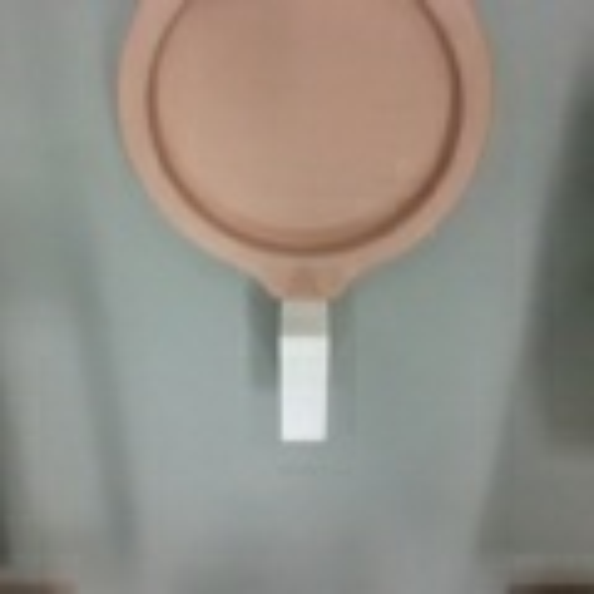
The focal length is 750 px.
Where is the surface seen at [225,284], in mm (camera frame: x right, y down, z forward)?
(-42, -16, 327)

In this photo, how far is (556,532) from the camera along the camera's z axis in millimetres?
429

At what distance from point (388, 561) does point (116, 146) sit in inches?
11.11

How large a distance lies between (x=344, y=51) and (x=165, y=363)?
16.4cm

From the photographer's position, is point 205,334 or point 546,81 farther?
point 205,334

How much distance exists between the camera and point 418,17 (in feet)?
0.84

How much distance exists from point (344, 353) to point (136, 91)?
0.15m

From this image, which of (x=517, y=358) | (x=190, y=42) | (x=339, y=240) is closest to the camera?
(x=190, y=42)

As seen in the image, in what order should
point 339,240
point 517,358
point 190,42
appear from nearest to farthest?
point 190,42
point 339,240
point 517,358

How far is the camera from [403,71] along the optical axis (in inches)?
10.52

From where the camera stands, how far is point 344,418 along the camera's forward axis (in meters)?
0.37

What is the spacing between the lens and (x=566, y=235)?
317mm

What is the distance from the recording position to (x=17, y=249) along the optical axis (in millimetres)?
315

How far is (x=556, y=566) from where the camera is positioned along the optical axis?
44.8cm

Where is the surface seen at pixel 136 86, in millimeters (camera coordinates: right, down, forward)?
(-63, -80, 259)

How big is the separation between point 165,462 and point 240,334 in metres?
0.09

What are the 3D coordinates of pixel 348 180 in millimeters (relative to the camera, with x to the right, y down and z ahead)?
(11, -54, 292)

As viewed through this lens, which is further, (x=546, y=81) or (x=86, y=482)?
(x=86, y=482)

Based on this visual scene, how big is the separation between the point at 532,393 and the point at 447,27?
0.615ft

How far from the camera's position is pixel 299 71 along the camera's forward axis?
26.9cm

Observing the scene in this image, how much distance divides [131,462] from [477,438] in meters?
0.18

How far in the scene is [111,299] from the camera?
1.083 ft
